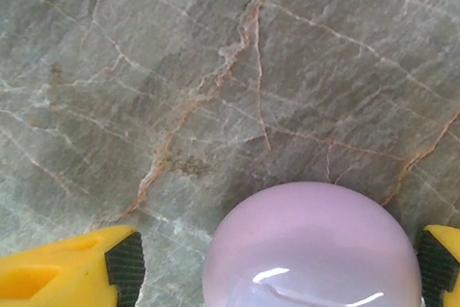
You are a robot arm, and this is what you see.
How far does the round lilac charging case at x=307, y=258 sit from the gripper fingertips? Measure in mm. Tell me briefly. 15 mm in a straight line.
